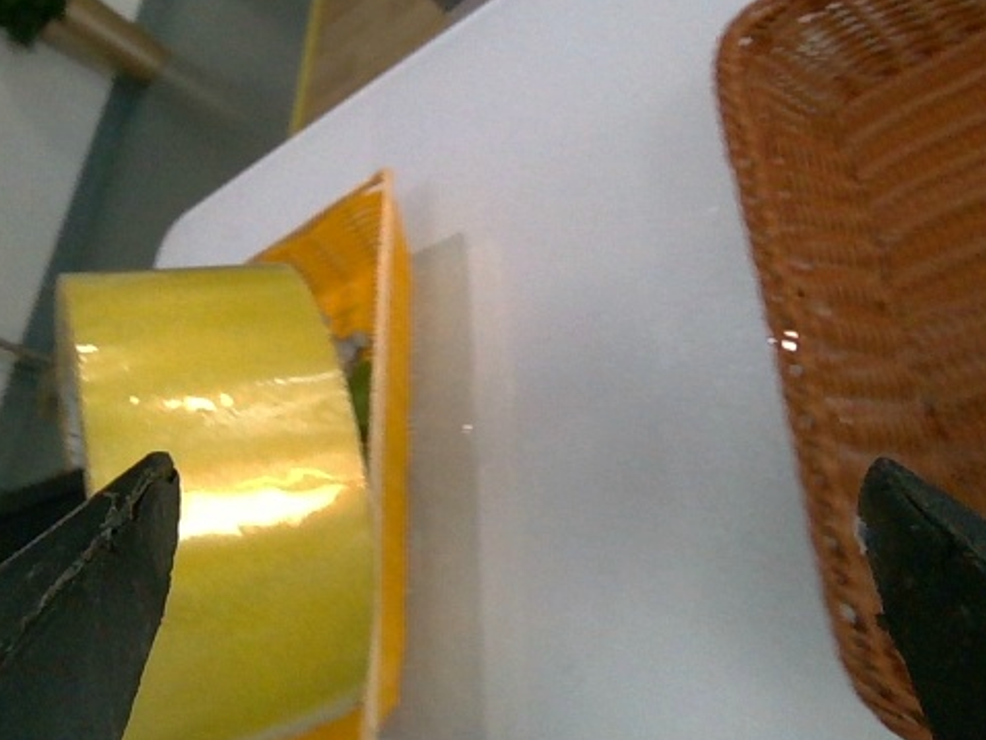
Compared with the fingertips, the basket at [947, 248] sits off to the side by 20.6 centimeters right.
Looking through the camera, the basket at [947, 248] is about 35.3 centimeters away.
